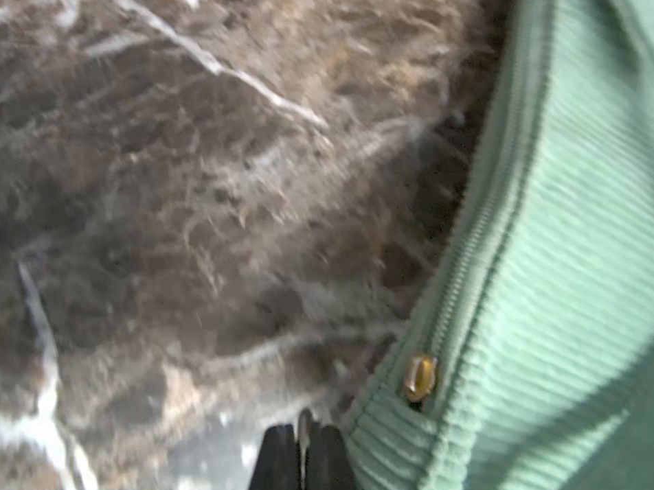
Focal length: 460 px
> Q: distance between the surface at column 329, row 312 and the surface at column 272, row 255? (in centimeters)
approximately 2.7 cm
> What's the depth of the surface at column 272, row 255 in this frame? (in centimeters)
approximately 15.8 cm
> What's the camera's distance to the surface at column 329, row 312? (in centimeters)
approximately 16.4 cm
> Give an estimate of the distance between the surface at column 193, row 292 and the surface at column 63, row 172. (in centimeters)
approximately 5.4 cm
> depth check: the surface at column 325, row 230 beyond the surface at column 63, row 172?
yes
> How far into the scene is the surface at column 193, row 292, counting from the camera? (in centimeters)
approximately 15.1 cm
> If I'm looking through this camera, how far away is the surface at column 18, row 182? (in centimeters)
approximately 13.5 cm
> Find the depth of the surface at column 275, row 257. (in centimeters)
approximately 15.8 cm
